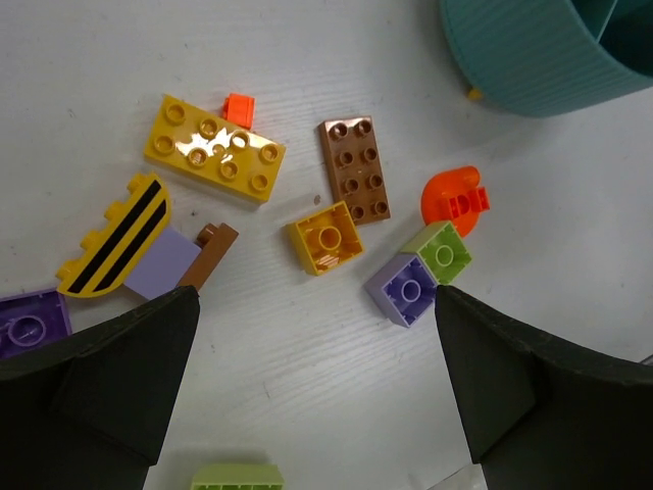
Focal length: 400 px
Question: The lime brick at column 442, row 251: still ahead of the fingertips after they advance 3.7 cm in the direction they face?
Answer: yes

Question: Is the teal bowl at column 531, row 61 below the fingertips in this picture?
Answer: no

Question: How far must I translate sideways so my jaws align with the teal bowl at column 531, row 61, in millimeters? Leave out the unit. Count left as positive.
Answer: -117

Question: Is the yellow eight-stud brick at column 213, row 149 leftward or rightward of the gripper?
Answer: left

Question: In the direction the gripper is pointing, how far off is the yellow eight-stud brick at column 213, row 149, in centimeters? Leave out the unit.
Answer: 8

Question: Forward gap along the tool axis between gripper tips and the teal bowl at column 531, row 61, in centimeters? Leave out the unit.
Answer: 14

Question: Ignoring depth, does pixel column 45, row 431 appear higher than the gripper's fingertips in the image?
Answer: no

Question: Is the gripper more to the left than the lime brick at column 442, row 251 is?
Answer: yes

